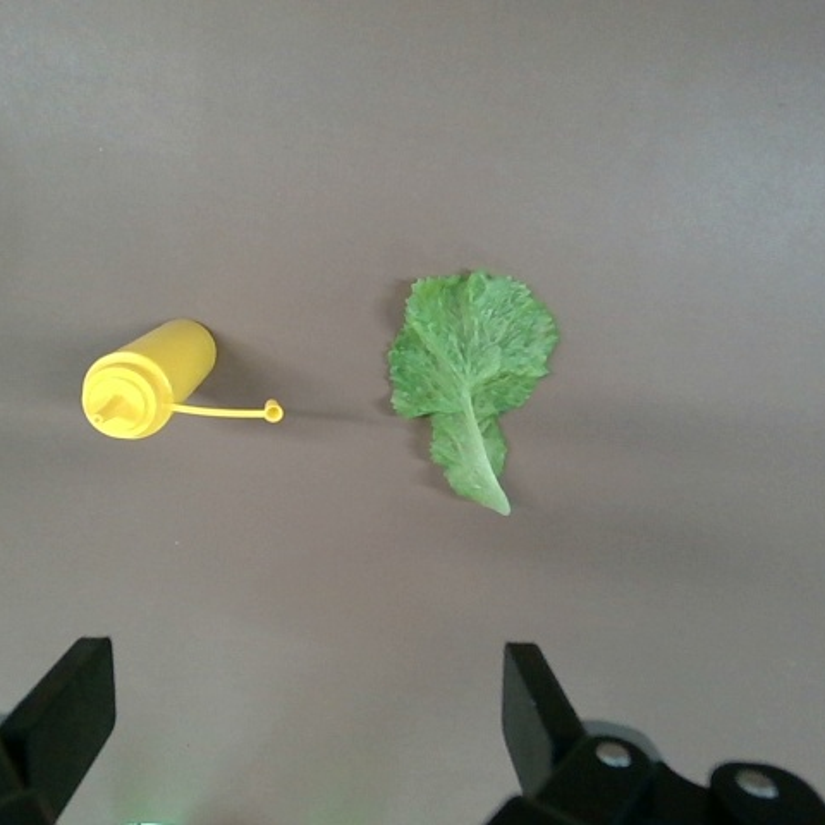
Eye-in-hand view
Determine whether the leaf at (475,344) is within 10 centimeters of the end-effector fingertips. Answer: nope
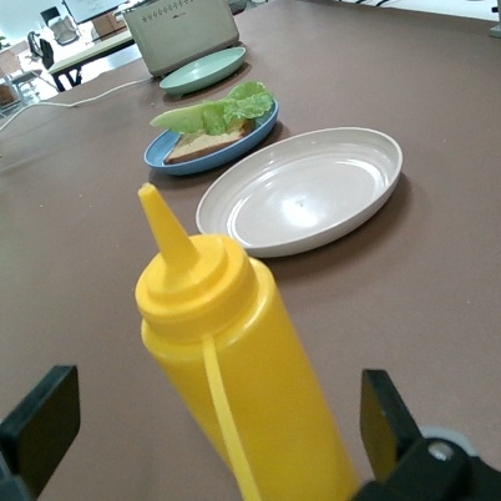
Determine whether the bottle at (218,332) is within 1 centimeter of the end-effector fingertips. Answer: nope
